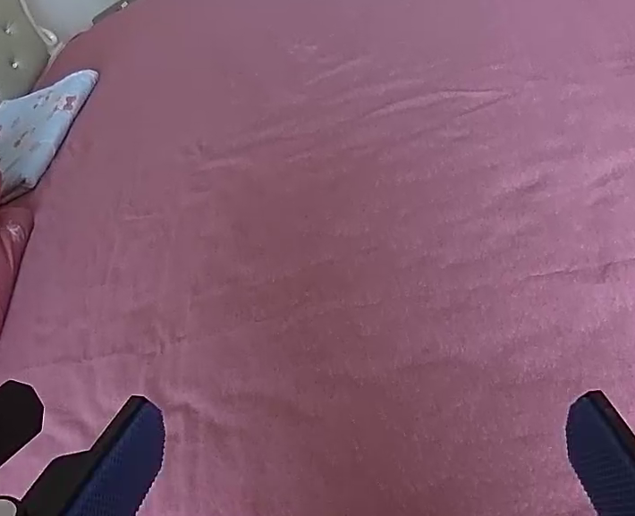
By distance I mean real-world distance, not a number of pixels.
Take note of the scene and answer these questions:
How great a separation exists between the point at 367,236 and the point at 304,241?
8.8cm

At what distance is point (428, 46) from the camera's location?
2.567ft

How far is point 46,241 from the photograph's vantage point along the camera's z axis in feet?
3.494

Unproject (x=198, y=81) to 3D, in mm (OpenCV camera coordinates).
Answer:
(-254, -369, 1099)

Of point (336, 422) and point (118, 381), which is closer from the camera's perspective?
point (336, 422)

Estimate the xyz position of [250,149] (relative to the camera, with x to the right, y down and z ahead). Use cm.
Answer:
(-10.7, -17.1, 85.5)

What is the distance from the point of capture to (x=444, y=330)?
1.698ft

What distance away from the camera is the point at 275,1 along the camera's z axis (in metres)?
1.157

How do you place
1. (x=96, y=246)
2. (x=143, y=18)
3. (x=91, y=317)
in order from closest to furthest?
(x=91, y=317), (x=96, y=246), (x=143, y=18)

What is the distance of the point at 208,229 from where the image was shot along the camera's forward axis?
0.797m

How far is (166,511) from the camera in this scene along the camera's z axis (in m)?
0.552

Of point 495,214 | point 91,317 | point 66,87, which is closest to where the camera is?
point 495,214

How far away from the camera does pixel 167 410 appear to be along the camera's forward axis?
64.4 cm

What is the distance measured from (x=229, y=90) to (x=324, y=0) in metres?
0.277

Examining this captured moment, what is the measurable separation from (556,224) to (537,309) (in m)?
0.098

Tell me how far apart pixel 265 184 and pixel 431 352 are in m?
0.385

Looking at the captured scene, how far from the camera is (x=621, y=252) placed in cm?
46.0

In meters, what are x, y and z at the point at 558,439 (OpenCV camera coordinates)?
(0.196, 0.151, 0.403)

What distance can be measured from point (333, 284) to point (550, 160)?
281mm

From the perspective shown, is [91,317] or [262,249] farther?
[91,317]

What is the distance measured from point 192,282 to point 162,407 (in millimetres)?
183

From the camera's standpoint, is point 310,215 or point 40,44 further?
point 40,44

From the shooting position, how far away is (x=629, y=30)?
0.599m
